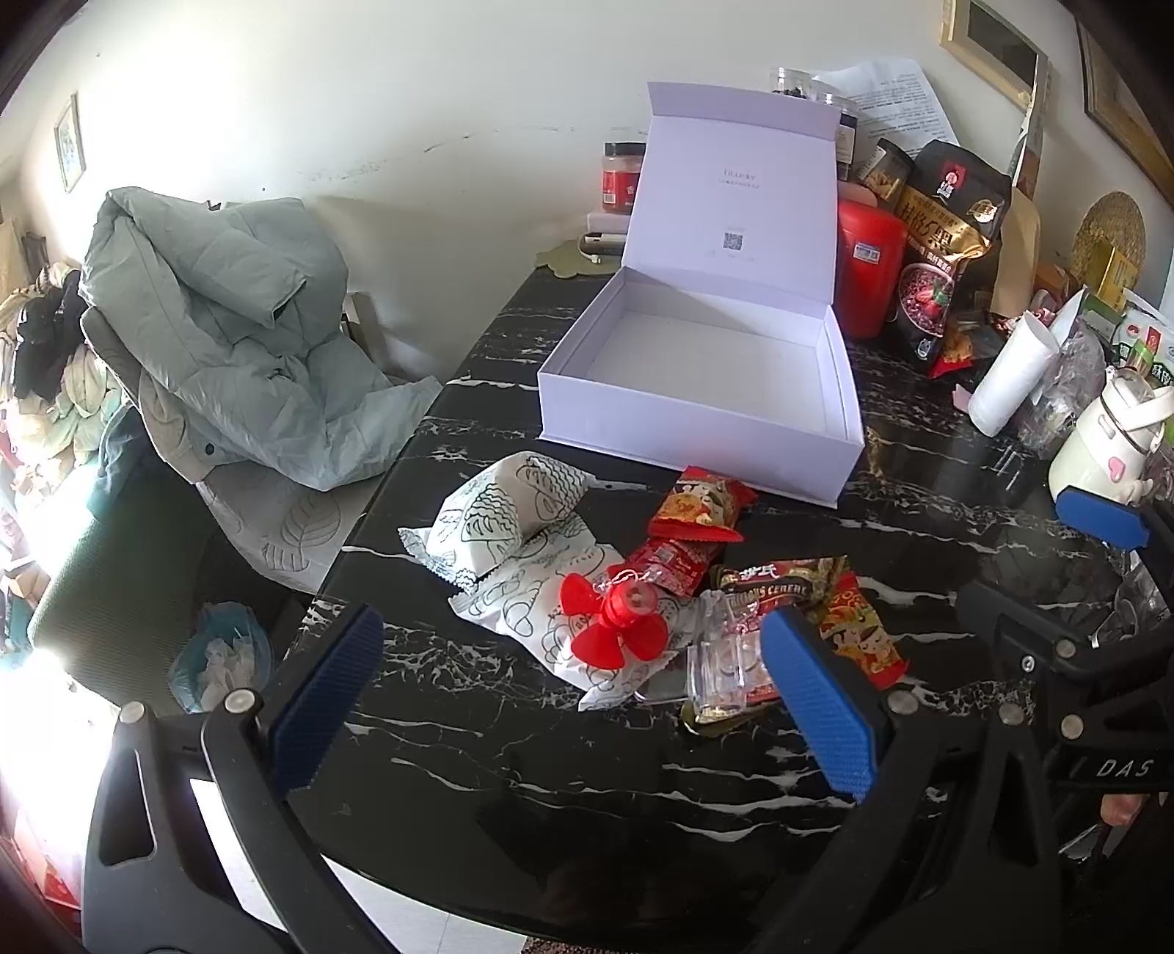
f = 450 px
What is the depth value of the white box seen at column 706, row 356 in mm? A rough figure will do. Tell me briefly.
=> I'd say 405 mm.
What gripper opening do I need for the snack wrapper seen at column 527, row 492 in mm? A rough figure will do. Tell me briefly.
=> Somewhere near 43 mm.
Can you estimate how long the snack wrapper seen at column 527, row 492 is in mm? A rough figure will do. Tell me briefly.
=> About 91 mm, I think.
